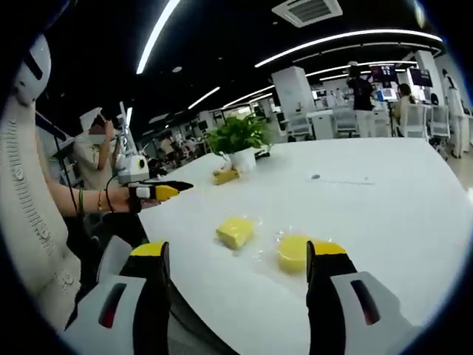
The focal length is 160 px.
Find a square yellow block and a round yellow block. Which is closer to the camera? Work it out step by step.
Square yellow block: pixel (235, 231), depth ≈ 38.2 cm
Round yellow block: pixel (295, 251), depth ≈ 26.1 cm
Comparison: 26.1 < 38.2
Closer: round yellow block
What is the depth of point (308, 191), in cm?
50.4
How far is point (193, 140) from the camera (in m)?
5.55
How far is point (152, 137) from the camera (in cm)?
510.6
